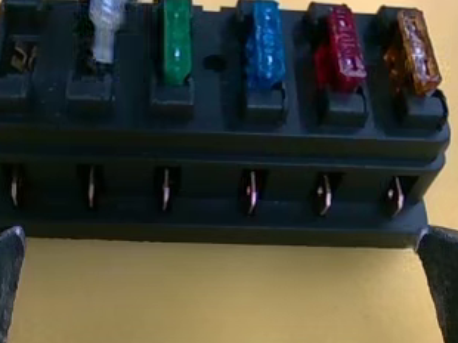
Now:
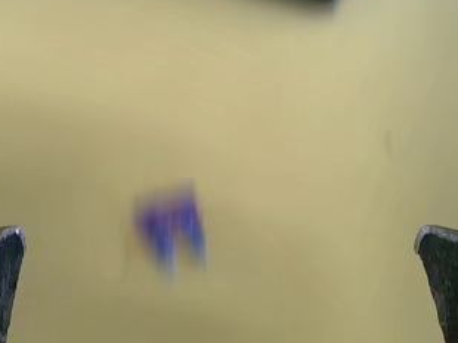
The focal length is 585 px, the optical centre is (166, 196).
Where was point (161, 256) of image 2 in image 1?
out of view
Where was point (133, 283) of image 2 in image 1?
out of view
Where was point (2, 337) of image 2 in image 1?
on the gripper
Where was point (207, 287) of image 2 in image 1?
out of view
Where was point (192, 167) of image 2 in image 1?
out of view
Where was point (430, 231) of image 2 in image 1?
on the gripper
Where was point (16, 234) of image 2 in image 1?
on the gripper
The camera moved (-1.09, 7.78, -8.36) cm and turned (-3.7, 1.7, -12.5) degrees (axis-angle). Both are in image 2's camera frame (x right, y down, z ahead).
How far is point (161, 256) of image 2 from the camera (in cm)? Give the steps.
Match in image 1: out of view, so can't triangulate
Estimated depth ≈ 15.1 cm
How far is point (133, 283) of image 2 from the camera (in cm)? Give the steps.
Match in image 1: out of view, so can't triangulate
Estimated depth ≈ 14.5 cm
